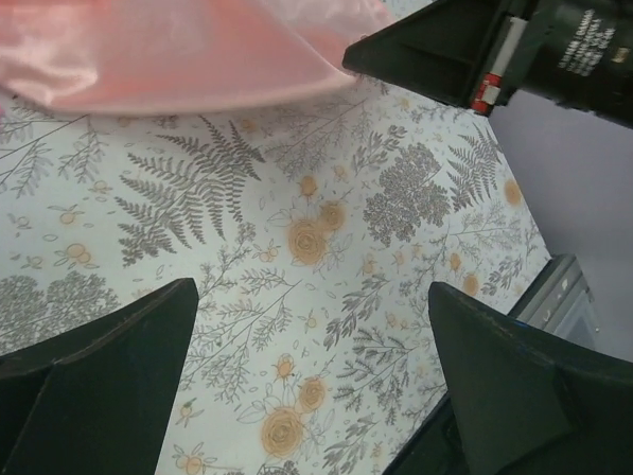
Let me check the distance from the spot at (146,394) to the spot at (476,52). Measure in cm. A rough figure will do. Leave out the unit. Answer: 24
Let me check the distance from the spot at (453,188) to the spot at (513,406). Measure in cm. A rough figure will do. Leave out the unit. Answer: 48
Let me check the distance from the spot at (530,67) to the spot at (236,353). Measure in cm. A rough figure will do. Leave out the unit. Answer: 29
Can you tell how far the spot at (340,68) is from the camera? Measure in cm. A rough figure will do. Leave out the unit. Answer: 31
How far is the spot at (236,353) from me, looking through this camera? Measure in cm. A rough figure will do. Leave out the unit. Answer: 35
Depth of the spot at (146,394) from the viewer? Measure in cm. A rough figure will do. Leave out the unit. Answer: 11
